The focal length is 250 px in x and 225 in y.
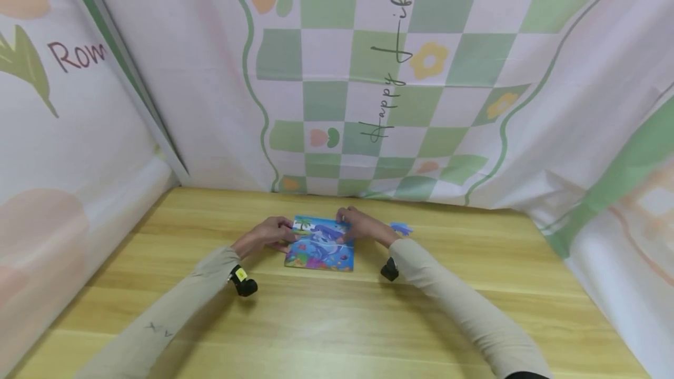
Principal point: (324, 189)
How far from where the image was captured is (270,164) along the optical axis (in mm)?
639

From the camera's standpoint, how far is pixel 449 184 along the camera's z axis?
0.613m

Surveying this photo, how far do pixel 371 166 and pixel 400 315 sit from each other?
34.7 centimetres

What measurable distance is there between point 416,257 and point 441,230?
255 mm

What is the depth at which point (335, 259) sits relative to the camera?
0.553 metres

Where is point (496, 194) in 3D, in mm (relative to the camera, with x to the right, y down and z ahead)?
(429, 14, 627)

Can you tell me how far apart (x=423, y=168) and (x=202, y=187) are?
0.609 m

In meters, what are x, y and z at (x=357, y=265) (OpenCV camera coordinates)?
(0.073, 0.183, 0.544)

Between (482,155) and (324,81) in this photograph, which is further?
(482,155)

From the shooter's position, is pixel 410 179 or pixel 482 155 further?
pixel 410 179

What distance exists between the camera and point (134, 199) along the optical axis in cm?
55.5

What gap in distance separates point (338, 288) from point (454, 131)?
42.4 centimetres

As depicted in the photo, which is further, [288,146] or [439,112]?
[288,146]

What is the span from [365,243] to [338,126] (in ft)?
0.962

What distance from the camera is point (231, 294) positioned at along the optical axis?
1.594 ft

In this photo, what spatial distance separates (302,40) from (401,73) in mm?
175

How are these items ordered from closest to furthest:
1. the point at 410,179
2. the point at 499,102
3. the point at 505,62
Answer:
the point at 505,62 → the point at 499,102 → the point at 410,179

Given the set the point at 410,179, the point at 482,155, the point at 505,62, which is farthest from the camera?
the point at 410,179

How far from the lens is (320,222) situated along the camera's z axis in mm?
631

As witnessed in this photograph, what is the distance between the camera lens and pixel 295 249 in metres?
0.564

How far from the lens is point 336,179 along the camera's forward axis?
2.125 ft

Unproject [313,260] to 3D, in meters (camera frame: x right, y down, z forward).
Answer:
(-0.024, 0.172, 0.547)

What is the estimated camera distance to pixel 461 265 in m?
0.551
